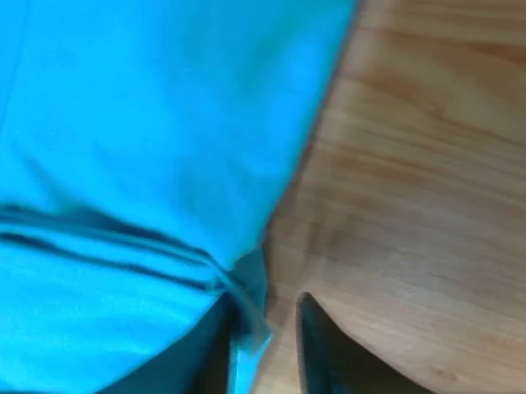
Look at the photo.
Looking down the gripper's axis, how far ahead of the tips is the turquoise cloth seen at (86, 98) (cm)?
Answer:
roughly 2.3 centimeters
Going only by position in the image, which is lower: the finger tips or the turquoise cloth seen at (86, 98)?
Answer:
the finger tips
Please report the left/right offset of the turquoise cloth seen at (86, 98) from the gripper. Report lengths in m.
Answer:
left by 0.043 meters
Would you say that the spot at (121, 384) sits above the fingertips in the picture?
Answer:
no
